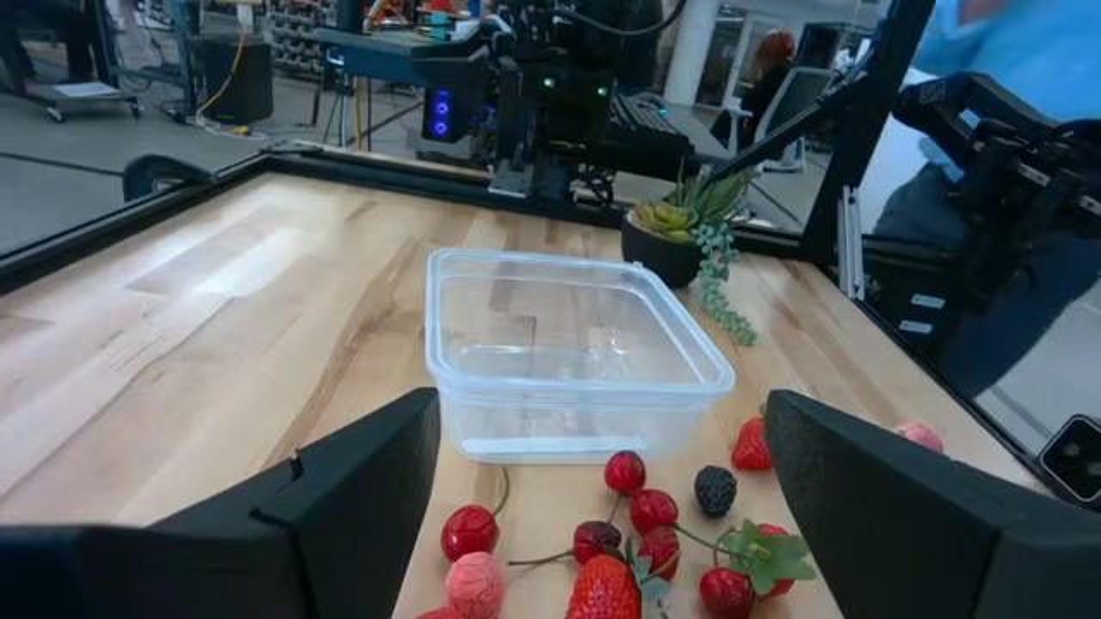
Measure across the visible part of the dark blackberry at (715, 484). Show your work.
Real span ≈ 2.6 cm
Endpoints: (715, 466), (715, 516)
Span in pixels = 516 - 466 = 50 px
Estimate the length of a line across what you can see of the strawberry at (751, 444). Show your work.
Real span ≈ 3.1 cm
Endpoints: (751, 420), (751, 468)
Span in pixels = 468 - 420 = 48 px
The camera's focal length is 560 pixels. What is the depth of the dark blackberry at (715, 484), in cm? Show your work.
Distance from the camera = focal length * real span / span in pixels = 560 * 2.6 / 50 = 29.1 cm
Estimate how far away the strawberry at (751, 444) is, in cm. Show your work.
Distance from the camera = focal length * real span / span in pixels = 560 * 3.1 / 48 = 36.2 cm
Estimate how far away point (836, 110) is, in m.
0.694
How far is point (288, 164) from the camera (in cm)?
71.9
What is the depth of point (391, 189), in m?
0.730
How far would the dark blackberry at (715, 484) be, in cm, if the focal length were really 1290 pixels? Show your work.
Distance from the camera = focal length * real span / span in pixels = 1290 * 2.6 / 50 = 67.1 cm
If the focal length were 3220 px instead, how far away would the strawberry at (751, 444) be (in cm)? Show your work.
Distance from the camera = focal length * real span / span in pixels = 3220 * 3.1 / 48 = 208.0 cm
